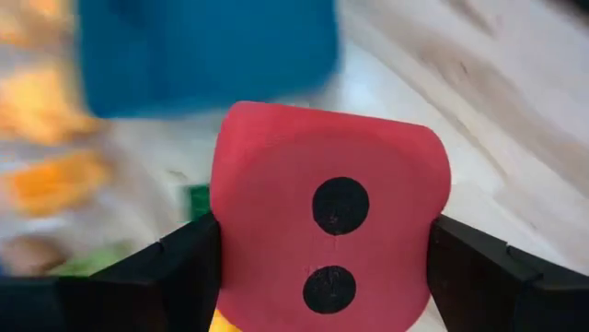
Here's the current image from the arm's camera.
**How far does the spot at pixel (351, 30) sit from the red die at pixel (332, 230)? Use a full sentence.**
The estimated distance from the spot at pixel (351, 30) to the red die at pixel (332, 230) is 8.2 in.

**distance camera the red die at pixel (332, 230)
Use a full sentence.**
Looking through the camera, the red die at pixel (332, 230) is about 3.5 in away.

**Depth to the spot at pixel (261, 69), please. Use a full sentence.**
The spot at pixel (261, 69) lies at roughly 10.3 in from the camera.

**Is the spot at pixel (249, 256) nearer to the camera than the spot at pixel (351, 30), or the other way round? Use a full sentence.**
Between the spot at pixel (351, 30) and the spot at pixel (249, 256), the lens is nearest to the spot at pixel (249, 256).

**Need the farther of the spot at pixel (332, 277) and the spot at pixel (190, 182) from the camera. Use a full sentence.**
For the spot at pixel (332, 277) versus the spot at pixel (190, 182), the deeper object is the spot at pixel (190, 182).

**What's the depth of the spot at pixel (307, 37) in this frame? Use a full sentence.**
The spot at pixel (307, 37) appears at a camera distance of 10.0 in.

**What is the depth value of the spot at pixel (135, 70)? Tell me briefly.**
The spot at pixel (135, 70) sits 10.5 in from the camera.

